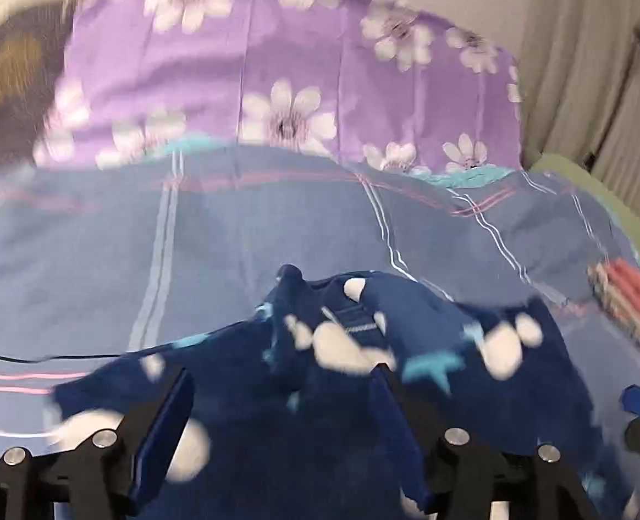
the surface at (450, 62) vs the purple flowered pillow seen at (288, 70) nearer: purple flowered pillow seen at (288, 70)
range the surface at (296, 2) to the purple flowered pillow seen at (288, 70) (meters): 0.221
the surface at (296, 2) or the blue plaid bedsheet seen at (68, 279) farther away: surface at (296, 2)
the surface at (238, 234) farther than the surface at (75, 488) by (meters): 0.385
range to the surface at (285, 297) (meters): 0.287
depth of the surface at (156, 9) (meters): 0.605
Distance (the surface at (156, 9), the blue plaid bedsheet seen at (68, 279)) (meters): 0.740
